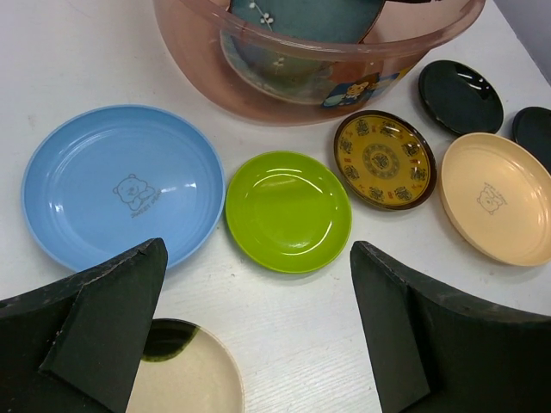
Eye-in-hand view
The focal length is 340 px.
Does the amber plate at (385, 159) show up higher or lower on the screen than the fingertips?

higher

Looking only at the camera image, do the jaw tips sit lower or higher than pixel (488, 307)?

higher

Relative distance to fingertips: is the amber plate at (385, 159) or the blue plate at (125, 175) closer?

the blue plate

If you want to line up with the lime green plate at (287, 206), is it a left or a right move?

right

